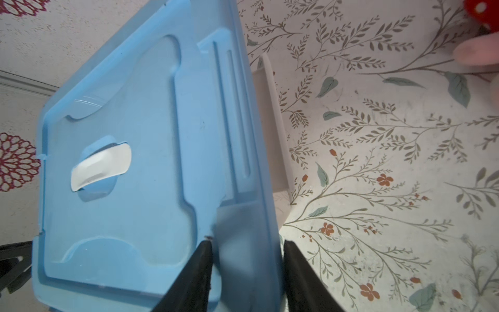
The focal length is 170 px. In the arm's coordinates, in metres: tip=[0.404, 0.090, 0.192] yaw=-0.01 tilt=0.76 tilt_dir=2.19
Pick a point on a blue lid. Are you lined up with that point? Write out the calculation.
Blue lid: pixel (162, 92)
Where the gripper would land if lowered vertically: (245, 251)
Gap right in the image ≈ -0.069 m
Gap up in the image ≈ 0.097 m
Image right, in the arm's axes = (cos(yaw), sin(yaw)) = (cos(-0.01), sin(-0.01)) = (1.000, -0.010)
Image up, in the arm's axes = (-sin(yaw), cos(yaw)) = (0.010, 1.000)
Move = gap right × image right + gap up × image up = -0.069 × (1.000, -0.010) + 0.097 × (0.010, 1.000) = (-0.068, 0.098) m
New position = tip + move = (0.404, 0.090) + (-0.068, 0.098) = (0.336, 0.188) m
Length of the move = √((-0.068)² + 0.098²) = 0.119 m
Lined up (within 0.02 m)? 0.119 ≥ 0.02, so no
